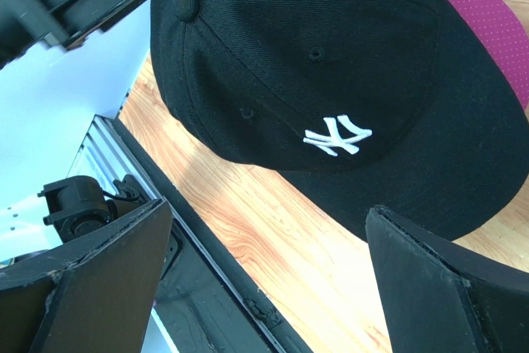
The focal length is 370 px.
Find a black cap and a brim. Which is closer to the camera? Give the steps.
Black cap: pixel (331, 80), depth ≈ 19.3 cm
Brim: pixel (449, 177), depth ≈ 22.5 cm
Comparison: 19.3 < 22.5
Answer: black cap
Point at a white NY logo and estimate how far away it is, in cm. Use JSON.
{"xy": [326, 142], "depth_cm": 21.6}
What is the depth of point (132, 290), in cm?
11.3
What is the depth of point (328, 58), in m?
0.19
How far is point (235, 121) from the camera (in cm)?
21.8
